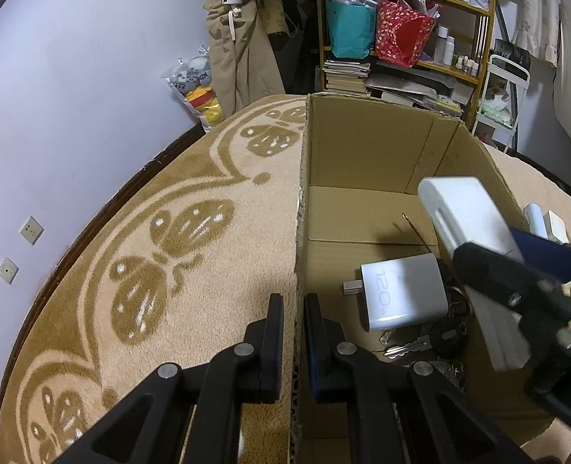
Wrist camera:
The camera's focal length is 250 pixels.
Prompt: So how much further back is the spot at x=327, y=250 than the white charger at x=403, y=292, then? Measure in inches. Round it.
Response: 2 inches

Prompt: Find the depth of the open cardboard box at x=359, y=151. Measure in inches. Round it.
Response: 8 inches

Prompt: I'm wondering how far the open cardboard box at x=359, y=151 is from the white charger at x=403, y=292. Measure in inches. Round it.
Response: 5 inches

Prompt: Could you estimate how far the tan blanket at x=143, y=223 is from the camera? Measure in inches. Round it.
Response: 11 inches

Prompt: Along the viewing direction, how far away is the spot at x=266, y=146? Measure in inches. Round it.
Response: 14 inches

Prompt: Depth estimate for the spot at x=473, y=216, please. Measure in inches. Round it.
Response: 4 inches

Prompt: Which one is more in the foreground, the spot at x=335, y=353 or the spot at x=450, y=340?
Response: The spot at x=335, y=353

